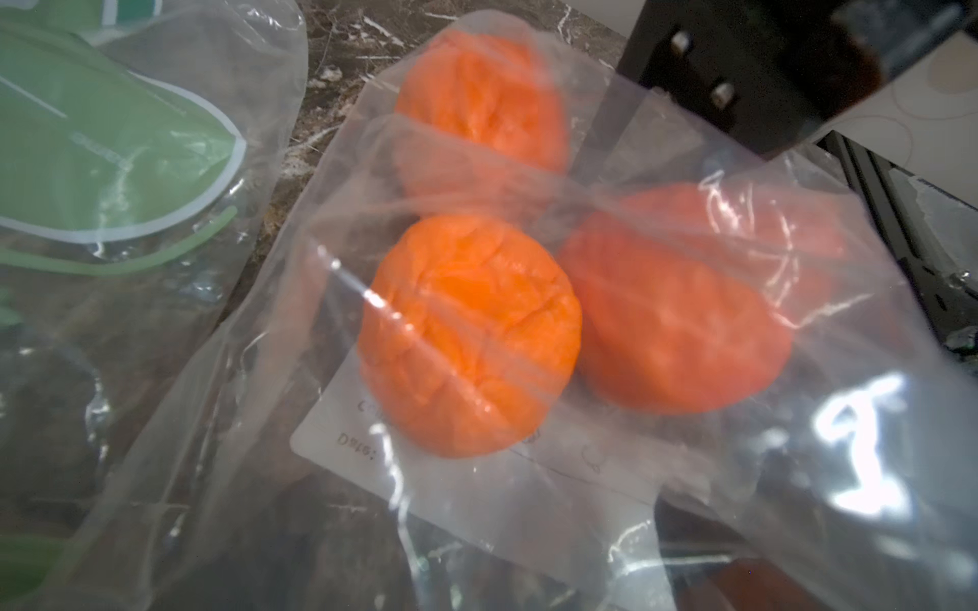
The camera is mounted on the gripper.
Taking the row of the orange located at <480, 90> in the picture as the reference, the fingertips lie below it.
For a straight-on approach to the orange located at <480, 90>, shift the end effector 0.2 cm left and 9.7 cm up.
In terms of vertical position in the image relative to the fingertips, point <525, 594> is further down.
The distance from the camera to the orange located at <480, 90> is 12.8 cm.
